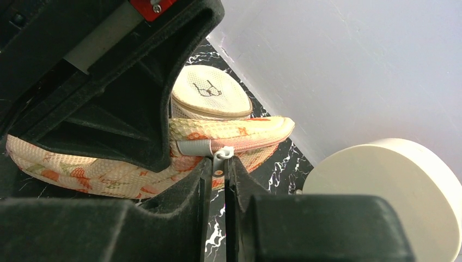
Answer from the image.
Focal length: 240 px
Measured sideways from the fingers, the position of the bag at (247,138) is 0.018 m right.
Measured along the approach axis, the fingertips are short of the bag at (247,138) by 0.007 m.
